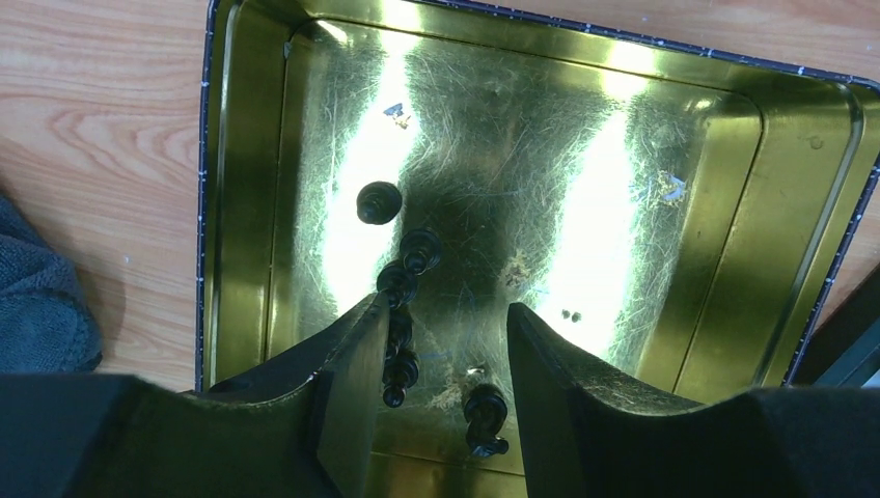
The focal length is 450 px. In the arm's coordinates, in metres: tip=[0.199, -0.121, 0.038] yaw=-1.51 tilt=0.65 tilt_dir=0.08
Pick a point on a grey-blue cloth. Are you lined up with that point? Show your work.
Grey-blue cloth: pixel (50, 337)
Spot straight below the gripper: (447, 286)
Error right in the picture ≈ -0.154 m
Error up in the picture ≈ -0.022 m
Picture right, in the arm's axes = (cos(yaw), sin(yaw)) = (cos(-1.51), sin(-1.51)) = (0.061, -0.998)
Picture up, in the arm's axes = (-sin(yaw), cos(yaw)) = (0.998, 0.061)
Move = error right * picture right + error up * picture up = -0.154 * (0.061, -0.998) + (-0.022) * (0.998, 0.061) = (-0.031, 0.152) m
Goal = tip + move = (0.199, -0.121) + (-0.031, 0.152) = (0.168, 0.031) m
Length of the move = sqrt((-0.031)^2 + 0.152^2) = 0.155 m
Lined up (within 0.02 m)? 0.155 >= 0.02, so no
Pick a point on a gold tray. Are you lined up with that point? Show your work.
Gold tray: pixel (631, 175)
Spot straight below the gripper: (447, 286)
Error right in the picture ≈ 0.065 m
Error up in the picture ≈ 0.044 m
Picture right, in the arm's axes = (cos(yaw), sin(yaw)) = (cos(-1.51), sin(-1.51)) = (0.061, -0.998)
Picture up, in the arm's axes = (-sin(yaw), cos(yaw)) = (0.998, 0.061)
Move = error right * picture right + error up * picture up = 0.065 * (0.061, -0.998) + 0.044 * (0.998, 0.061) = (0.048, -0.062) m
Goal = tip + move = (0.199, -0.121) + (0.048, -0.062) = (0.247, -0.183) m
Length of the move = sqrt(0.048^2 + (-0.062)^2) = 0.078 m
Lined up (within 0.02 m)? 0.078 >= 0.02, so no
